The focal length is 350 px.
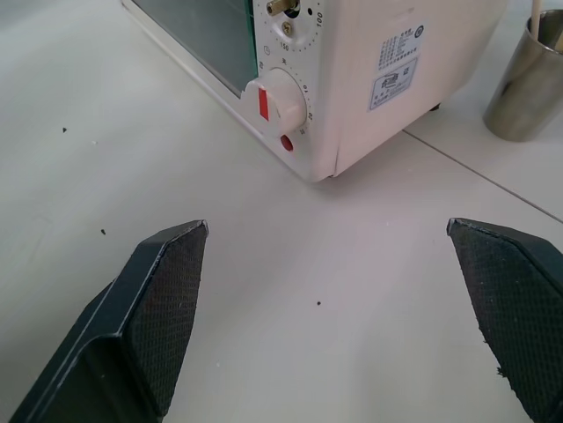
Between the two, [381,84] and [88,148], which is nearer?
[381,84]

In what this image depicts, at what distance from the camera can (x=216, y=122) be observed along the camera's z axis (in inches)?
12.54

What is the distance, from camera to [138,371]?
62 millimetres

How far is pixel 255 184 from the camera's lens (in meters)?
0.279

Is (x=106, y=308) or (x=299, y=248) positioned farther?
(x=299, y=248)

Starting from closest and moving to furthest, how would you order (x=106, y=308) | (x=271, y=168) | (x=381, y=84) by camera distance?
1. (x=106, y=308)
2. (x=381, y=84)
3. (x=271, y=168)

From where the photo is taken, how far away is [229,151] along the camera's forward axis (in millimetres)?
300

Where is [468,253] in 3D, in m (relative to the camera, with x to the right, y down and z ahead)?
(0.051, 0.011, 0.093)

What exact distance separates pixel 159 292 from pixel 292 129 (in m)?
0.158

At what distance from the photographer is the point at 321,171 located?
0.758ft

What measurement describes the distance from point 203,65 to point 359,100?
0.151 m

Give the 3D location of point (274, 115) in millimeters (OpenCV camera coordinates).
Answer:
(-1, -57, 204)

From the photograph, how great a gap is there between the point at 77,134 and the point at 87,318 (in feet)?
1.016

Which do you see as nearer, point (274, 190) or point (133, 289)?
point (133, 289)

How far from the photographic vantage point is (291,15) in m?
0.163

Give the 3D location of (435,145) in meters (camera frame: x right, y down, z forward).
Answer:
(0.135, -0.056, 0.295)

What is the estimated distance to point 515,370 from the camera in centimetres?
7.3

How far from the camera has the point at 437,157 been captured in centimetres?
28.8

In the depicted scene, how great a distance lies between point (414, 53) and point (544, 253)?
0.167m

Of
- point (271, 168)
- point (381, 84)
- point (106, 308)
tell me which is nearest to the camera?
point (106, 308)

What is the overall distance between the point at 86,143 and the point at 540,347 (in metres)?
0.341

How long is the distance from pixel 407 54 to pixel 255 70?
9.1 cm

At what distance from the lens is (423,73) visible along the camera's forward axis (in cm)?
22.4
